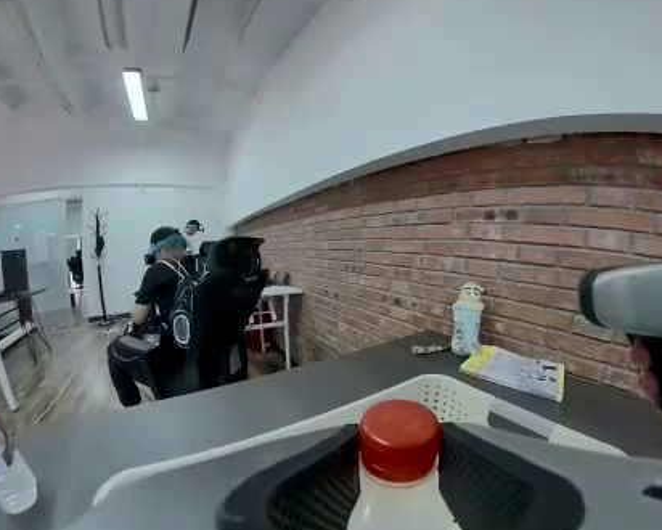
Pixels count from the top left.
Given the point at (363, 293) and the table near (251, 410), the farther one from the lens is the point at (363, 293).
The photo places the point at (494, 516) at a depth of 42 millimetres.
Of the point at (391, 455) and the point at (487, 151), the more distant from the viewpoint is the point at (487, 151).
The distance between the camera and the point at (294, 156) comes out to 1719 millimetres.
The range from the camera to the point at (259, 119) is 2723 millimetres.
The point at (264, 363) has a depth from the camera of 2261 millimetres.
